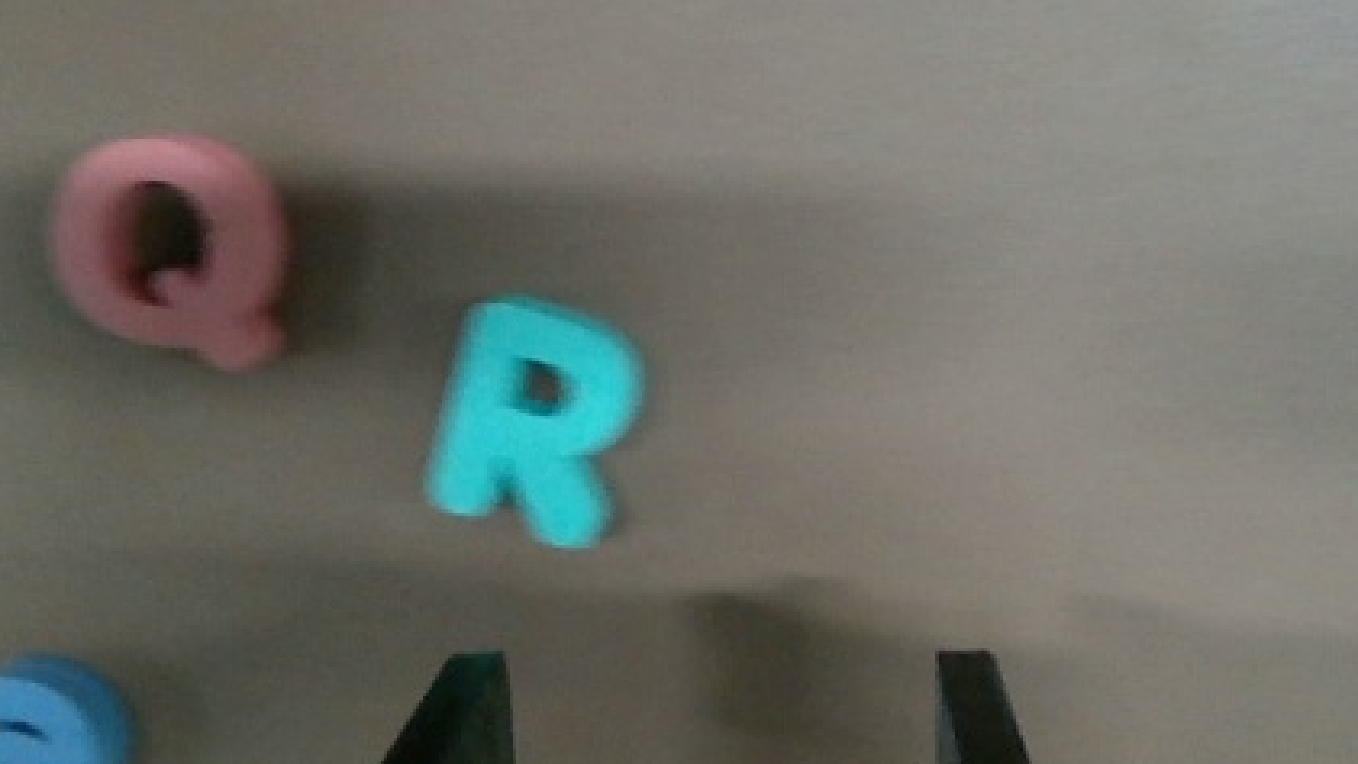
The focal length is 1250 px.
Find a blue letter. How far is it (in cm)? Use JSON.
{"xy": [514, 436], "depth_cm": 18.4}
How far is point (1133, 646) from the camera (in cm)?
18.7
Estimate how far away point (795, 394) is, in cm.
18.7
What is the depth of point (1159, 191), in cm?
17.8
